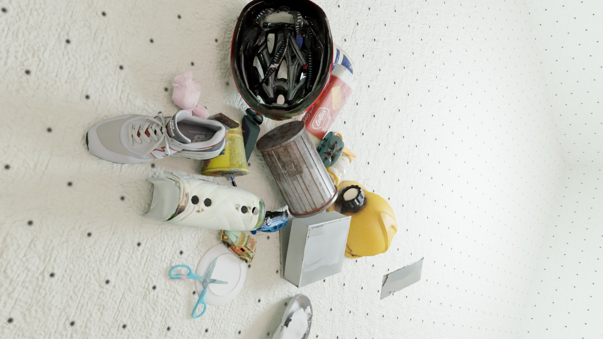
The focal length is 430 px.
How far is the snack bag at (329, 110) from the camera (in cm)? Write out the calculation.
Edge pixels: (349, 71), (309, 135)
True size ≈ 19.0 cm
Apparent size = √((349 − 309)² + (135 − 71)²) = 75 px
Depth = focal length × true size ÷ apparent size = 430 × 19.0 ÷ 75 = 108.9 cm
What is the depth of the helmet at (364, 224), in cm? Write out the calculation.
Edge pixels: (354, 181), (354, 258)
True size ≈ 22.1 cm
Apparent size = 258 − 181 = 77 px
Depth = focal length × true size ÷ apparent size = 430 × 22.1 ÷ 77 = 123.4 cm
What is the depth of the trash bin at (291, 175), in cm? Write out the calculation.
Edge pixels: (275, 127), (319, 212)
True size ≈ 22.8 cm
Apparent size = √((319 − 275)² + (212 − 127)²) = 96 px
Depth = focal length × true size ÷ apparent size = 430 × 22.8 ÷ 96 = 102.1 cm
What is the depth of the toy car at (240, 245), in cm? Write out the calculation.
Edge pixels: (221, 230), (253, 258)
True size ≈ 9.2 cm
Apparent size = √((253 − 221)² + (258 − 230)²) = 43 px
Depth = focal length × true size ÷ apparent size = 430 × 9.2 ÷ 43 = 92.0 cm
